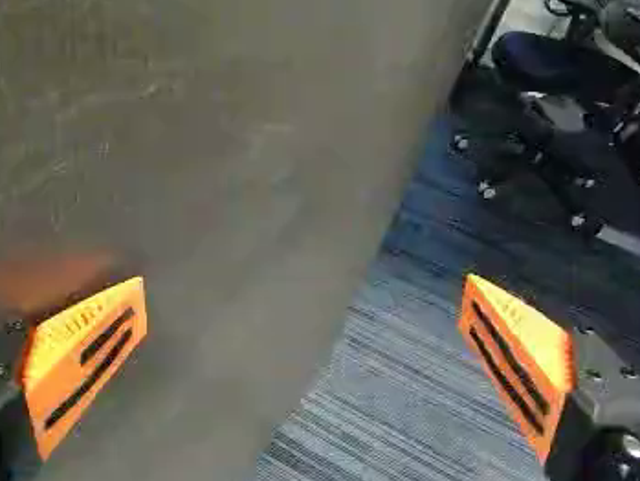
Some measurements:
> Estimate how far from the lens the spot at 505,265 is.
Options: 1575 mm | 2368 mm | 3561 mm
1575 mm
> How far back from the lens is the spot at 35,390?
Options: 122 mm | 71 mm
122 mm
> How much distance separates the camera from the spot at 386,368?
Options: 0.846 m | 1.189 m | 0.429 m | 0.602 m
1.189 m
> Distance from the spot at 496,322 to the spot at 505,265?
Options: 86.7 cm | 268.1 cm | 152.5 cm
152.5 cm
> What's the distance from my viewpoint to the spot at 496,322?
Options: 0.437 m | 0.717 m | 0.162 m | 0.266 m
0.162 m
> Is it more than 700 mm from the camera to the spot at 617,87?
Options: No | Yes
Yes
